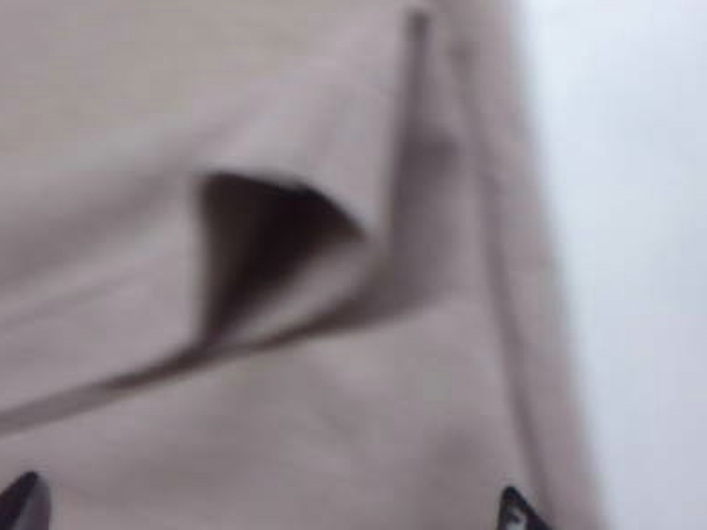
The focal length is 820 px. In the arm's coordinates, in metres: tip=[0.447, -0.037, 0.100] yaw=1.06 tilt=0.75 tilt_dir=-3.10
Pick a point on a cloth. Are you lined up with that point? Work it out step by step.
Cloth: pixel (153, 216)
Going straight down, the gripper lands at: (449, 406)
Offset right in the image ≈ -0.066 m
Offset up in the image ≈ 0.034 m
Image right, in the arm's axes = (cos(yaw), sin(yaw)) = (cos(1.06), sin(1.06)) = (0.489, 0.872)
Image up, in the arm's axes = (-sin(yaw), cos(yaw)) = (-0.872, 0.489)
Move = offset right × image right + offset up × image up = -0.066 × (0.489, 0.872) + 0.034 × (-0.872, 0.489) = (-0.062, -0.041) m
Target = tip + move = (0.447, -0.037) + (-0.062, -0.041) = (0.385, -0.078) m
Distance to move = √((-0.062)² + (-0.041)²) = 0.074 m
Lined up (within 0.02 m)? 0.074 ≥ 0.02, so no
